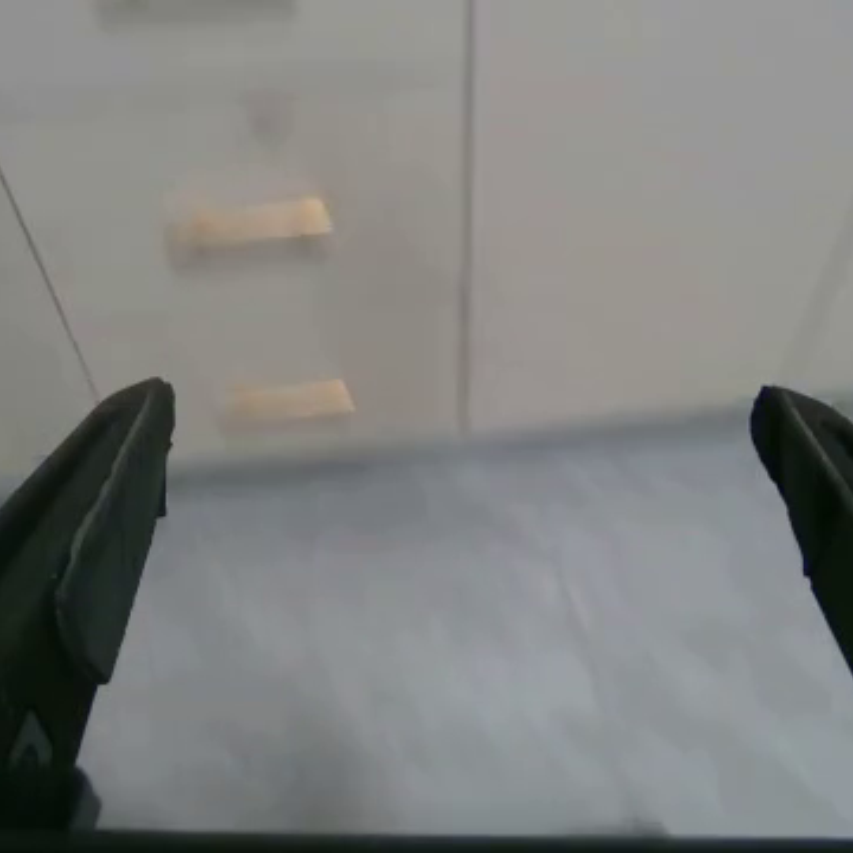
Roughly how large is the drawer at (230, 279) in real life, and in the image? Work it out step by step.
Physical span ≈ 39.4 cm
Opposite edges: (59, 293), (458, 261)
Span in the image = √((458 − 59)² + (293 − 261)²) = 400 px
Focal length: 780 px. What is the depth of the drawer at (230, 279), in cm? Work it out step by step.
Depth = focal length × physical span / span in the image = 780 × 39.4 / 400 = 76.8 cm
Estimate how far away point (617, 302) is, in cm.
85.6
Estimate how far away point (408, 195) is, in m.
0.722
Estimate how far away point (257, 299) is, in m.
0.786
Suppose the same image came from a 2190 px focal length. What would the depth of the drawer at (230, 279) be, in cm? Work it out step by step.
Depth = focal length × physical span / span in the image = 2190 × 39.4 / 400 = 215.7 cm
